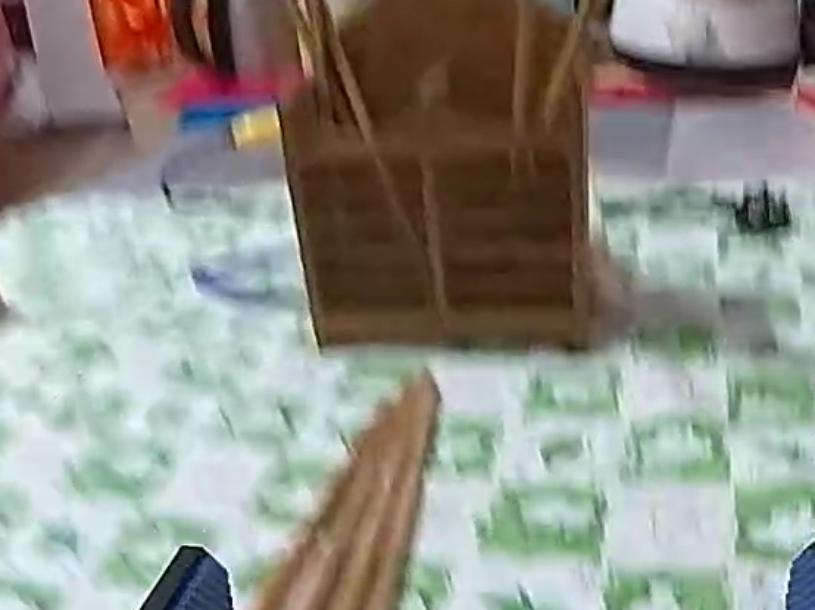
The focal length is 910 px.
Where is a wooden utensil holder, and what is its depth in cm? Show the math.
Pixel: (445, 175)
Edges: (284, 163), (585, 148)
Span in the image = √((585 - 284)² + (163 - 148)²) = 301 px
Actual span ≈ 14.6 cm
Depth = focal length × actual span / span in the image = 910 × 14.6 / 301 = 44.1 cm
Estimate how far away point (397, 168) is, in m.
0.42
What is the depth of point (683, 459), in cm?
35.8
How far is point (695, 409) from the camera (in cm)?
39.0
